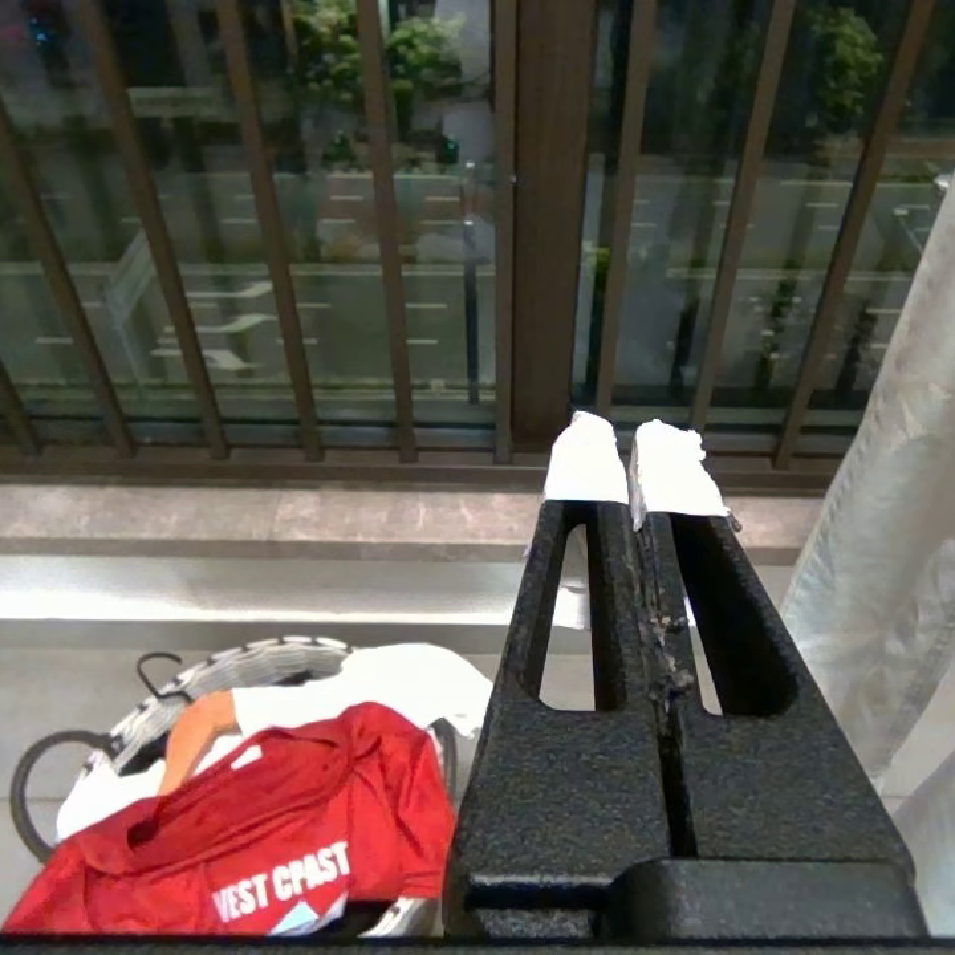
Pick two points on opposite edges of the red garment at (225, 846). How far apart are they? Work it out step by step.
True size ≈ 38.5 cm
Edge pixels: (18, 901), (443, 789)
Size in the image = √((443 - 18)² + (901 - 789)²) = 440 px
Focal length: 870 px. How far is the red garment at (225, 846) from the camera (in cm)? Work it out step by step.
Depth = focal length × true size / size in the image = 870 × 38.5 / 440 = 76.1 cm
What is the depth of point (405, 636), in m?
1.295
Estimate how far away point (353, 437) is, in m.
1.185
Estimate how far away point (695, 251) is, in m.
0.989
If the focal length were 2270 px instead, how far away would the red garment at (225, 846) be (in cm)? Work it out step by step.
Depth = focal length × true size / size in the image = 2270 × 38.5 / 440 = 198.6 cm
